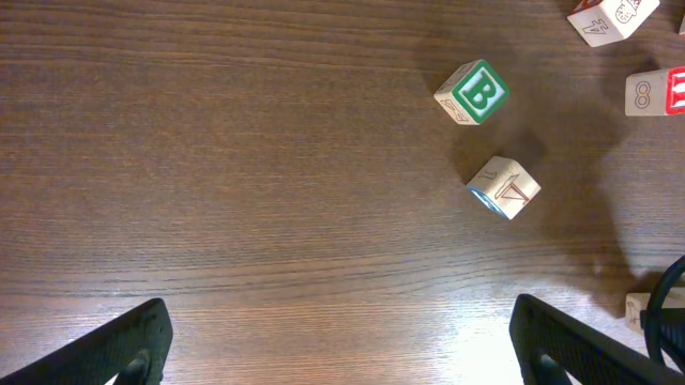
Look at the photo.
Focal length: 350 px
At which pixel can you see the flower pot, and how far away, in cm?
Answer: can't see any flower pot
What lateral offset separates the blue block @ (504, 184) from the gripper's fingertips?
Answer: right by 11.0 centimetres
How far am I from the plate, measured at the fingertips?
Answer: not in view
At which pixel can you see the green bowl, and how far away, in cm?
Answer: not visible
